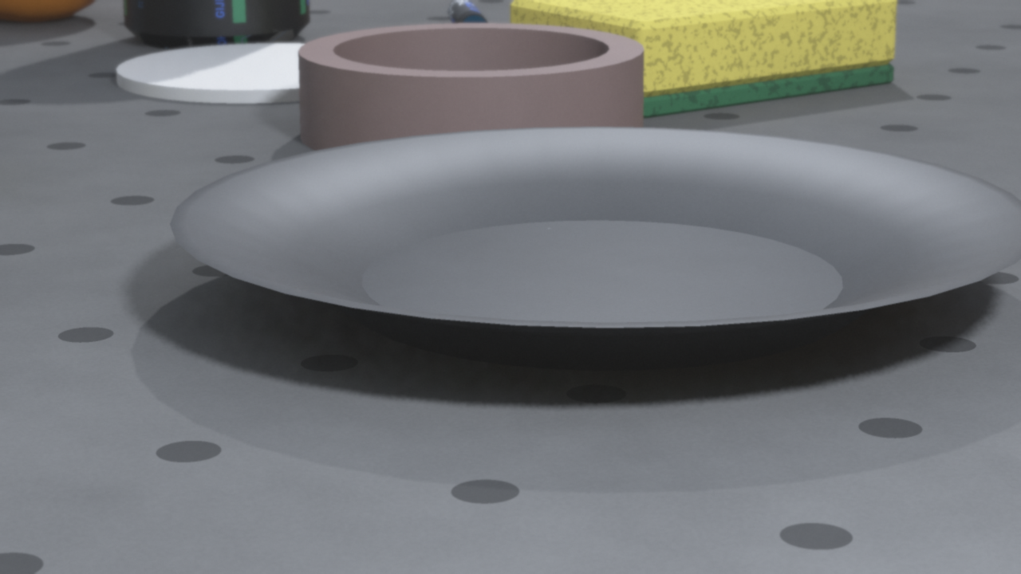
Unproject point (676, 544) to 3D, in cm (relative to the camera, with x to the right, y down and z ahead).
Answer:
(2.4, 3.7, 31.1)

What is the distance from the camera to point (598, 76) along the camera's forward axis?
1.858ft

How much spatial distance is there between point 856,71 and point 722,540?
37.9cm

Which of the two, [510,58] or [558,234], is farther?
[510,58]

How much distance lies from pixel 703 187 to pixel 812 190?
2.6 centimetres

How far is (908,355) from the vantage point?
40.0 centimetres

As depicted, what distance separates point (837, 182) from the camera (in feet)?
1.576

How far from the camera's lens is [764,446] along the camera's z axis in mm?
352

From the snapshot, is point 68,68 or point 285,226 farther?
point 68,68

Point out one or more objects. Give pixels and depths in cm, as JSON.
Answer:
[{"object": "coaster", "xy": [216, 74], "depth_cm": 67.7}, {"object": "sponge", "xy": [737, 45], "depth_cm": 63.8}]

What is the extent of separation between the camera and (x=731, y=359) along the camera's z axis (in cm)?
39.4

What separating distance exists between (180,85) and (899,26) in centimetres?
28.2

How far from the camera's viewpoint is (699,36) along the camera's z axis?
0.629 m

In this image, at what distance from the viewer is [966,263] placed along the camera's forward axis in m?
0.404

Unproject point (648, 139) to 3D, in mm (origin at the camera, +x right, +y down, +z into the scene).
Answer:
(33, -35, 511)

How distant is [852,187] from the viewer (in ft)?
1.562

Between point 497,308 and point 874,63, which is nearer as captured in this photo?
point 497,308

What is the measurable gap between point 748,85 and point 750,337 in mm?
270
